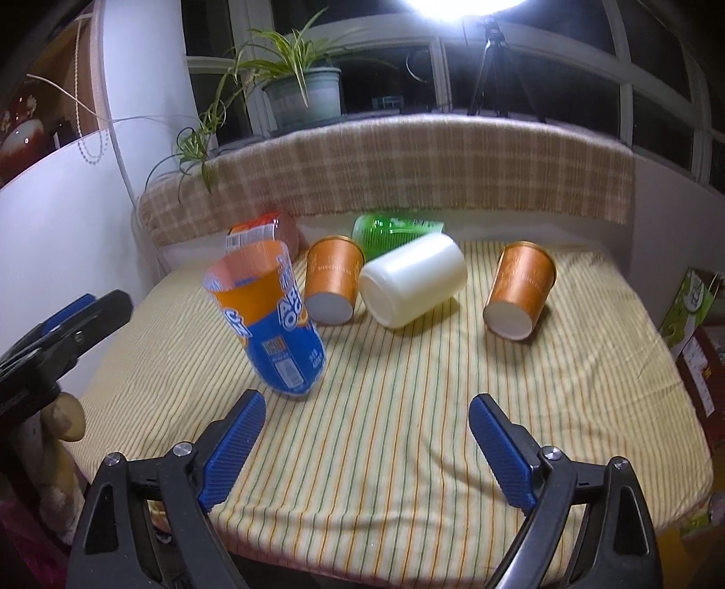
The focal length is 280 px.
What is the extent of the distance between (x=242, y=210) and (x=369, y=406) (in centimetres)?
38.8

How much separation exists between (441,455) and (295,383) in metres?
0.13

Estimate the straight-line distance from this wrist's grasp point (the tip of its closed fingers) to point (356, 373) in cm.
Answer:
12.9

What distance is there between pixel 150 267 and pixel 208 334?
0.36 metres

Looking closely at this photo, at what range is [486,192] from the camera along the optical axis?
345 millimetres

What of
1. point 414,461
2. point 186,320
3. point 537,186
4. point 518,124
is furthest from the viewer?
point 186,320

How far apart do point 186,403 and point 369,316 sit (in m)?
0.23

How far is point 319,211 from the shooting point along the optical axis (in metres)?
0.41

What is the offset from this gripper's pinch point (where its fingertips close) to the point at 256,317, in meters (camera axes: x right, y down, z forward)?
(-0.073, -0.034, 0.049)

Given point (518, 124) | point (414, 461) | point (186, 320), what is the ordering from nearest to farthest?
point (414, 461) → point (518, 124) → point (186, 320)

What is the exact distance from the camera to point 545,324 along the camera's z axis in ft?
0.85

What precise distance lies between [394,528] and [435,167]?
403 millimetres

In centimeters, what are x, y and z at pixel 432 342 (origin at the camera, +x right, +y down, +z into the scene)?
(6.7, 2.8, 27.1)

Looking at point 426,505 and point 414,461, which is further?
point 414,461

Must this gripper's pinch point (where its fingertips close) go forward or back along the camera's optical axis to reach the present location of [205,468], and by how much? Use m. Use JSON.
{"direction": "back", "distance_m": 0.070}

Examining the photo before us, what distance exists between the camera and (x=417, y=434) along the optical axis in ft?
0.65

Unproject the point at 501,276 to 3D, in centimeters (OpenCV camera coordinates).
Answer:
(13.6, -3.7, 25.1)

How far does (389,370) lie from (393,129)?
0.998 feet

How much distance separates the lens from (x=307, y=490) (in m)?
0.18

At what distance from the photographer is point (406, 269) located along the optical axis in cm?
25.7

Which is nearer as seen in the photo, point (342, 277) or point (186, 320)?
point (342, 277)

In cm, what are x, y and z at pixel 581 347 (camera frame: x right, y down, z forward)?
(22.6, 3.5, 22.4)

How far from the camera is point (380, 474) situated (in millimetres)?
181

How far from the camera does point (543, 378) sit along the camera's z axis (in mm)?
214

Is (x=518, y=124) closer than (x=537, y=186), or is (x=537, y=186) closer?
(x=518, y=124)

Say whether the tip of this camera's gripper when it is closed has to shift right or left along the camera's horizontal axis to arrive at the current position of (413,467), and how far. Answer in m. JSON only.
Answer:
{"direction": "right", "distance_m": 0.035}

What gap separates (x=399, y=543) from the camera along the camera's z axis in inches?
5.43
